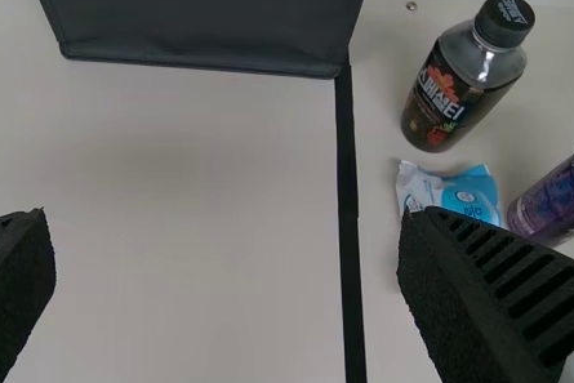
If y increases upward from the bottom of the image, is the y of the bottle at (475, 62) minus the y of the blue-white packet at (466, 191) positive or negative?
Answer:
positive
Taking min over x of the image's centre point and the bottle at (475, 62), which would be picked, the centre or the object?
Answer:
the centre
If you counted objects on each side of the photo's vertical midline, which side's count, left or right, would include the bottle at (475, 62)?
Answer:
right
